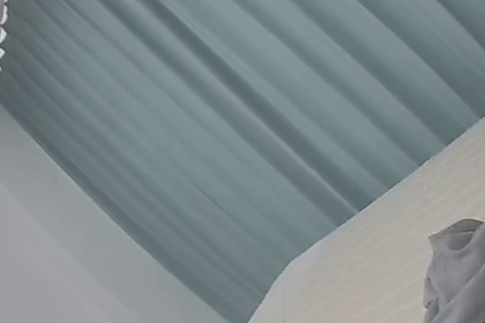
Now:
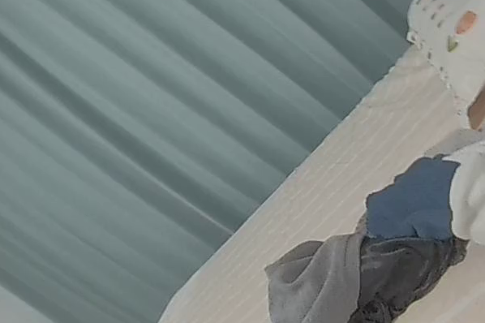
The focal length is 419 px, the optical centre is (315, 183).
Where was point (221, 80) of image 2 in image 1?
[365, 64]
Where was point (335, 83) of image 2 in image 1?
[474, 79]
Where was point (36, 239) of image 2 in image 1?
[164, 191]
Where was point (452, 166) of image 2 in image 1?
out of view
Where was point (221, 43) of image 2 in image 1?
[370, 29]
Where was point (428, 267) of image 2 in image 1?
out of view
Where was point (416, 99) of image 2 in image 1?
out of view
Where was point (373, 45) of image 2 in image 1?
out of view
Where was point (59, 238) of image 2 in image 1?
[186, 193]
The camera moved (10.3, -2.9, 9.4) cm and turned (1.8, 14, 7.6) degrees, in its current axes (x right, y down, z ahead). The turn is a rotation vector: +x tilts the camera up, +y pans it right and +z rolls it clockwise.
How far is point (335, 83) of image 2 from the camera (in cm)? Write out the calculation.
In image 1: (474, 79)
Lens distortion: too large to triangulate
Depth ≈ 162.0 cm
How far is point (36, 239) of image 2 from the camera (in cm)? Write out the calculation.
In image 1: (164, 191)
Lens distortion: too large to triangulate
Depth ≈ 221.6 cm
